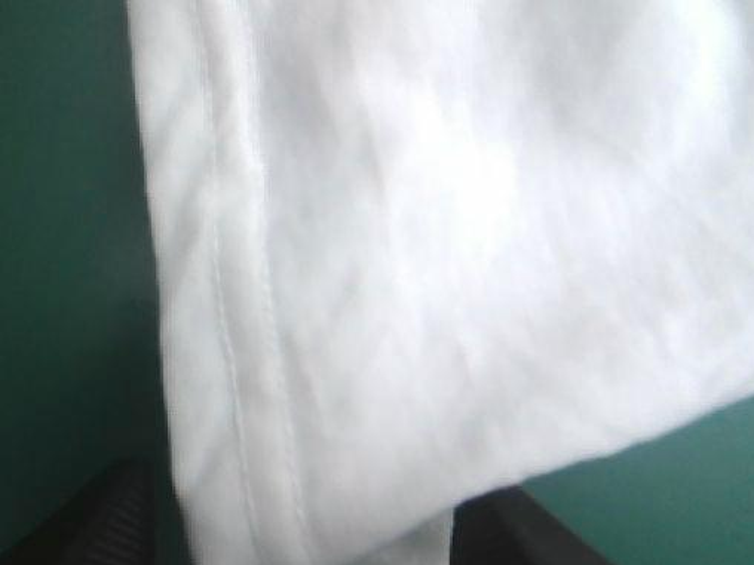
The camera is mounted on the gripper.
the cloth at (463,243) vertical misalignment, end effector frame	Up 4 centimetres
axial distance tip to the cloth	2 centimetres
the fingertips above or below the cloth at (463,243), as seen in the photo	Below
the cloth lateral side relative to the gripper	Right
